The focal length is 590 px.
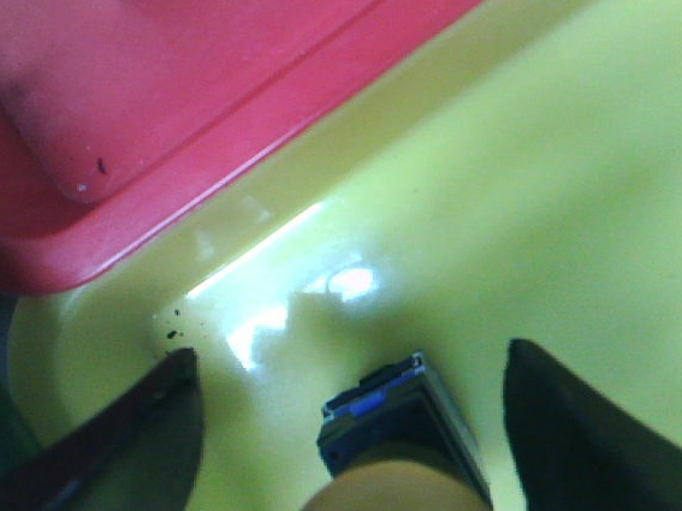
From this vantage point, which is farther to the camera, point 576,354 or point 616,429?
point 576,354

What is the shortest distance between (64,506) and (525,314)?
0.424 ft

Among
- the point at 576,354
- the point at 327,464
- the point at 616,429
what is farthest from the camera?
the point at 576,354

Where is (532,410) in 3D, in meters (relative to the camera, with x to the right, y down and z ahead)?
(0.032, 0.026, 0.101)

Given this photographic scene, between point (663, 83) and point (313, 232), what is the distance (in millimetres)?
104

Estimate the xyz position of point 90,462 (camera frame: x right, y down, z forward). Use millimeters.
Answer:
(-31, 26, 77)

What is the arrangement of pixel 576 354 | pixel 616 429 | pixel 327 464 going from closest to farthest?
1. pixel 616 429
2. pixel 327 464
3. pixel 576 354

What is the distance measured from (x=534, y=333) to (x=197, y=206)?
0.098 meters

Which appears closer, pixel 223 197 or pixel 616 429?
pixel 616 429

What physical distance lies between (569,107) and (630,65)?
0.019 metres

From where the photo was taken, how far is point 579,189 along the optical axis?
0.534ft

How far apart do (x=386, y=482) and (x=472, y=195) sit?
0.308 feet

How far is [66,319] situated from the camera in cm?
15.0

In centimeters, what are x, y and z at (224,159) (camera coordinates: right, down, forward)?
(-2.8, -2.3, 14.4)

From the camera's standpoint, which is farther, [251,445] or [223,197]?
[251,445]

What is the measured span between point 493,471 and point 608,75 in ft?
0.376

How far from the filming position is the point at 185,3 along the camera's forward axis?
0.578 feet

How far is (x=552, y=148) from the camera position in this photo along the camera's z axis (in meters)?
0.163

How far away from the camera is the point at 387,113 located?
15.4cm

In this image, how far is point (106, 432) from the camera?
0.276ft

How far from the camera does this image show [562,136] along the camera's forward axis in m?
0.163

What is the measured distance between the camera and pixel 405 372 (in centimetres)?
15.1

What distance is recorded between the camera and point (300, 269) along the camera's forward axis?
0.174 m
